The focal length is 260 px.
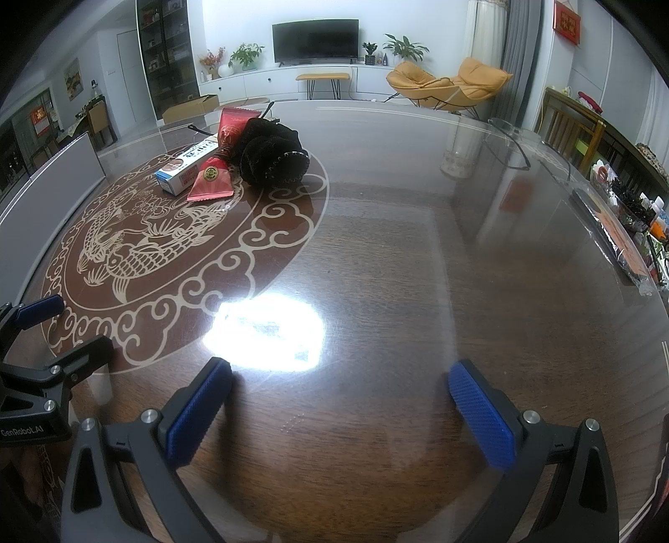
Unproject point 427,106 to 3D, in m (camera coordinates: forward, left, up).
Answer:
(1.365, -0.600, 1.222)

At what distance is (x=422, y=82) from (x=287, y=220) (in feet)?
7.019

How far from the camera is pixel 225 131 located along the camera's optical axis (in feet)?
0.639

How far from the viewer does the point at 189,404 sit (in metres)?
0.070

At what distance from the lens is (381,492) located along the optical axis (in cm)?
8.0

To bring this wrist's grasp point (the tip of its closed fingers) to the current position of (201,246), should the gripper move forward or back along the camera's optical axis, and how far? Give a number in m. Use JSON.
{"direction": "forward", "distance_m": 0.032}

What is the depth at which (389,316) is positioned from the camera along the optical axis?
0.425 ft

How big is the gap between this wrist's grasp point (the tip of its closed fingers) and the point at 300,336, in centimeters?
2.4

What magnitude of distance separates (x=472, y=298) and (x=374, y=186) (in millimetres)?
121

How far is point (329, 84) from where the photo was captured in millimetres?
1954

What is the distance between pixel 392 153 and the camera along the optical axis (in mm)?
242

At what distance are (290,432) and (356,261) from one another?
100 mm

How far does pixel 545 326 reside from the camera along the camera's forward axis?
0.123 m

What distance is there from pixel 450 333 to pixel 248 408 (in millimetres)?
105

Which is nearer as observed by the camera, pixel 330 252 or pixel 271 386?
pixel 271 386

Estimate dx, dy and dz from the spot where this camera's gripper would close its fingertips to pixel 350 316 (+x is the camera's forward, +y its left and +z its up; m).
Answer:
(0.001, -0.004, 0.021)

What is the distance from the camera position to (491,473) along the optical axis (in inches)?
3.10

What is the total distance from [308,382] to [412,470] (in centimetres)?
6.1

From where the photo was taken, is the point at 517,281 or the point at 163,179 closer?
the point at 517,281

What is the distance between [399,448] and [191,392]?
86 millimetres

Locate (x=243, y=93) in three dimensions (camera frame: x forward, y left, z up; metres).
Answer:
(2.127, 1.066, 2.152)

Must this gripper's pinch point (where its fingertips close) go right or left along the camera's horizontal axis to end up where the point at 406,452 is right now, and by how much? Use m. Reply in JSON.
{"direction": "right", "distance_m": 0.027}

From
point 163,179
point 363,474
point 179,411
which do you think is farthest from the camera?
point 163,179

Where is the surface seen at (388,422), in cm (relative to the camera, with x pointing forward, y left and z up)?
(9.8, -2.1, -5.9)

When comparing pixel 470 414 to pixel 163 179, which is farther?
pixel 163 179

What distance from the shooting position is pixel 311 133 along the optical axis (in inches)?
10.89

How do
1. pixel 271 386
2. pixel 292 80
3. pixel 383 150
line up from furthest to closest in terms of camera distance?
pixel 292 80, pixel 383 150, pixel 271 386
